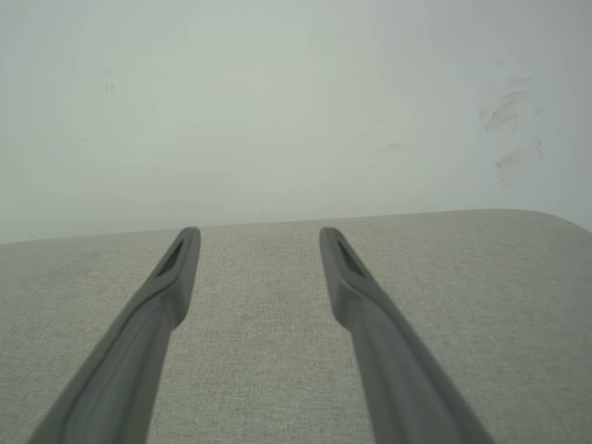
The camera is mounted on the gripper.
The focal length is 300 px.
**Question:** Give the depth of point (560, 383) relative to the camera. Report lengths in m. A rough figure will do.
**Answer:** 0.22 m.

**Question:** Give the depth of point (557, 202) relative to the camera. Report lengths in m. A rough figure will do.
**Answer:** 0.65 m.

**Question:** Give the depth of point (436, 196) relative to the camera. Report lengths in m. A rough figure will do.
**Answer:** 0.65 m.

**Question:** Give the depth of point (385, 356) relative to the camera. Report lengths in m. A rough figure will do.
**Answer:** 0.07 m.

**Question:** Give the depth of point (41, 183) relative to the camera. Report lengths in m. A rough figure will do.
**Answer:** 0.65 m.

**Question:** Give the depth of point (172, 296) relative to the camera. Report lengths in m. A rough figure will do.
**Answer:** 0.08 m.

**Question:** what depth is point (240, 20) at
Report lengths in m. A rough figure will do.
**Answer:** 0.51 m.

**Question:** I want to know how far point (560, 383) is from point (172, 296). Report lengths in m. A rough figure will do.
**Answer:** 0.28 m.

